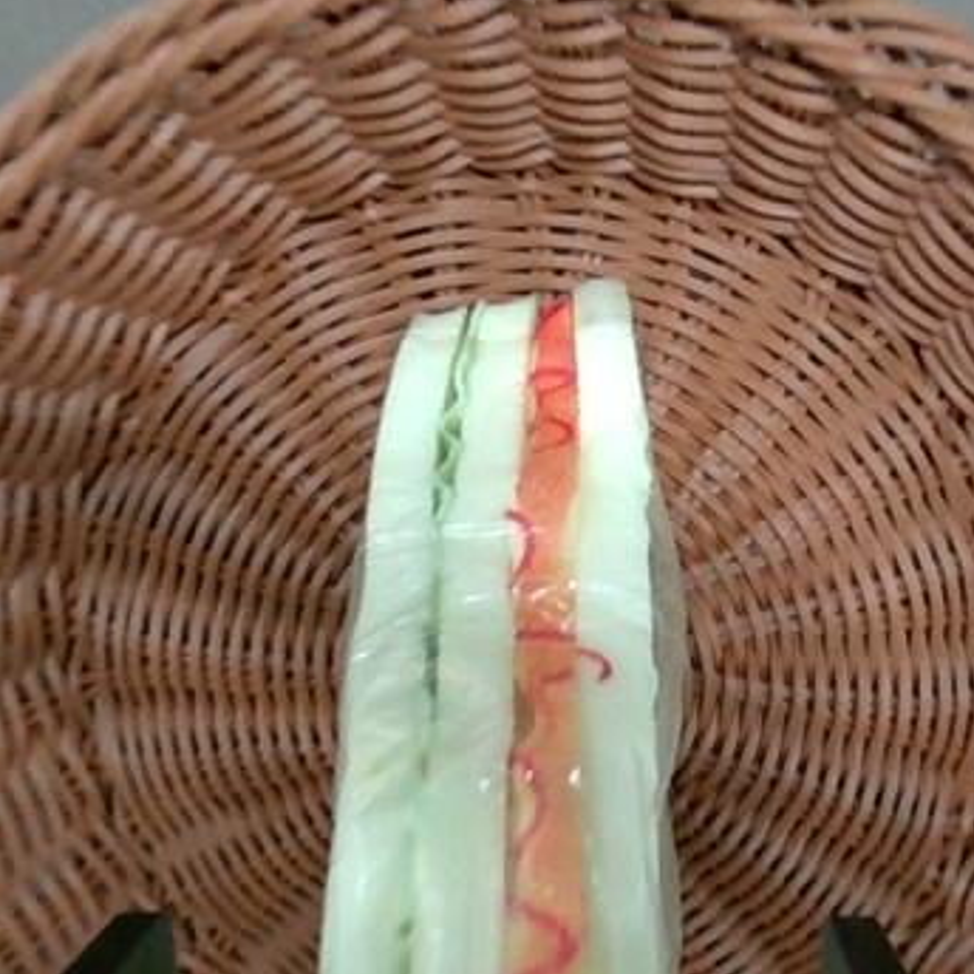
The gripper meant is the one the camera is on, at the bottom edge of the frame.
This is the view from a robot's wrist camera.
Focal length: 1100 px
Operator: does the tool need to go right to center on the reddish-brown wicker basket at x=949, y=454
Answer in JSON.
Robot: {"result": true}
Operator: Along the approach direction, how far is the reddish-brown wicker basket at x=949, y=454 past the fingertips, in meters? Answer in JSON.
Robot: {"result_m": 0.092}
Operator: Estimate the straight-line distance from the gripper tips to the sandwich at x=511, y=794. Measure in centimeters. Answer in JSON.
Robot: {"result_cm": 2.3}
